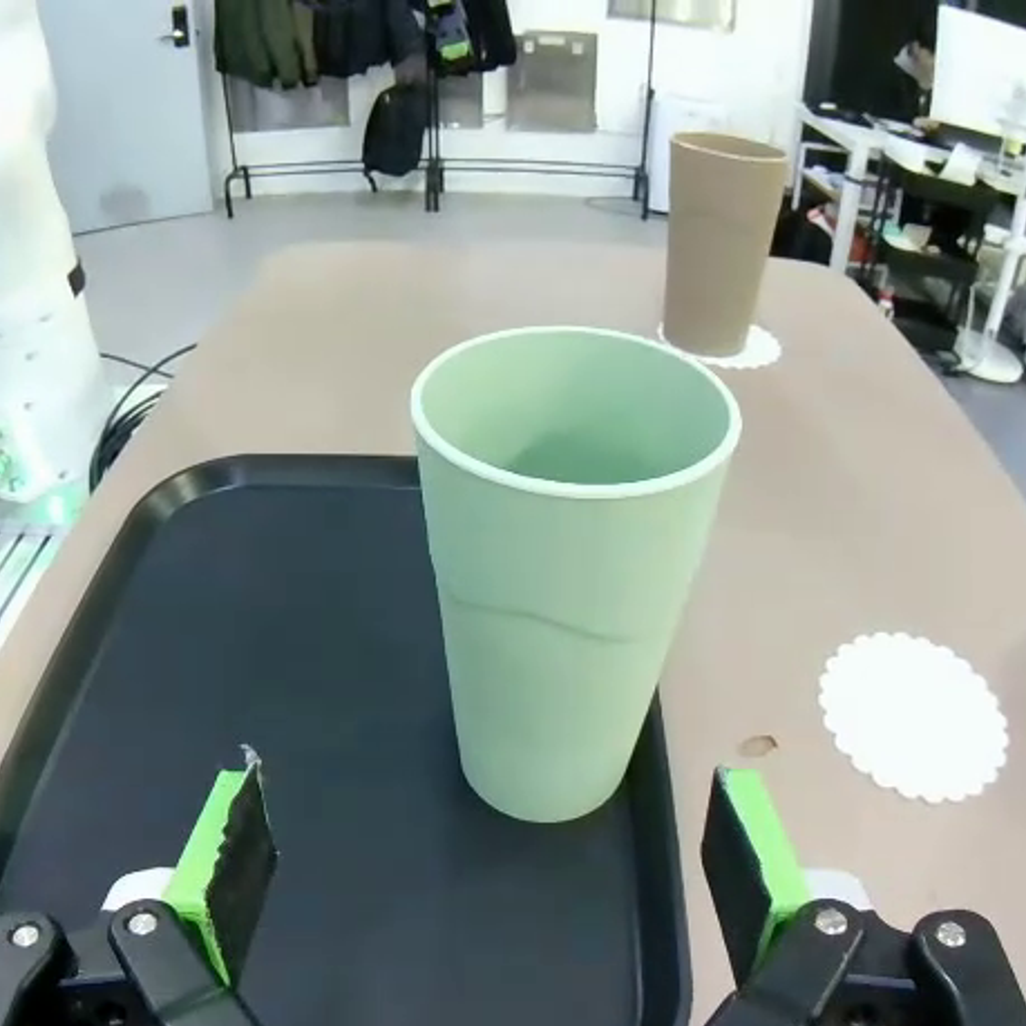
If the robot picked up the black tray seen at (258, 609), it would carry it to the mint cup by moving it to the right in the frame.
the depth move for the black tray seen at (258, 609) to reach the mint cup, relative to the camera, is closer
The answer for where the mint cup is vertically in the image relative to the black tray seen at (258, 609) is up.
